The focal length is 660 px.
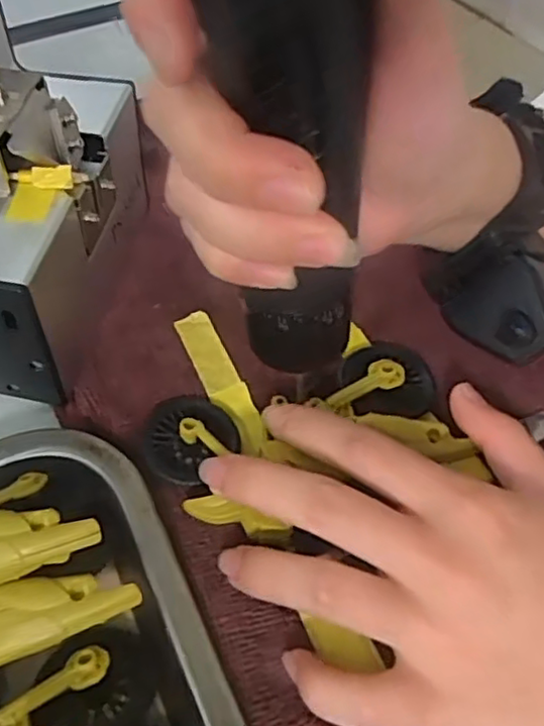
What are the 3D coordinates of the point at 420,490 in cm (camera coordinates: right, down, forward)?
(4.5, 3.9, 21.8)

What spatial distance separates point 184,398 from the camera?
27.2 centimetres

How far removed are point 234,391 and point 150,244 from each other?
0.098 metres

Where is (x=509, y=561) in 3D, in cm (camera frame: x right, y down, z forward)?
(6.6, 5.6, 20.5)

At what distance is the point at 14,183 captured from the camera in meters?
0.236

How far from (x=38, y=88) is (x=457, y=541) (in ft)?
0.710

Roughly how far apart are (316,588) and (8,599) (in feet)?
0.303

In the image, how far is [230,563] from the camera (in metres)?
0.231

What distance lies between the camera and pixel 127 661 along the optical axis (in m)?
0.216

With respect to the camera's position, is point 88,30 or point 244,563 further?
point 88,30

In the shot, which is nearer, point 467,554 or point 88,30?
point 467,554

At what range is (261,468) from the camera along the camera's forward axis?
0.225 meters

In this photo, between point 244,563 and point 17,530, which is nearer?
point 17,530

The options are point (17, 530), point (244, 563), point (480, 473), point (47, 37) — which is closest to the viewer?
point (17, 530)

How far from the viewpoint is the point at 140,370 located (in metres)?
0.275

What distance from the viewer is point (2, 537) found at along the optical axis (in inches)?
7.70

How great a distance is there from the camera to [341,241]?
0.163 meters

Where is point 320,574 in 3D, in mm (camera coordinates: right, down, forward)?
(13, 61, 205)

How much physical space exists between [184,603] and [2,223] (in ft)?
0.476

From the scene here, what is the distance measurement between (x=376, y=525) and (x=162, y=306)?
0.459ft

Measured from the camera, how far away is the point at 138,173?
31.3 cm

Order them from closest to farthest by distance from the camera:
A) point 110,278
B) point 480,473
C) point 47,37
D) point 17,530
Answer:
point 17,530 → point 480,473 → point 110,278 → point 47,37

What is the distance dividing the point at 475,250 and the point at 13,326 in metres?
0.170
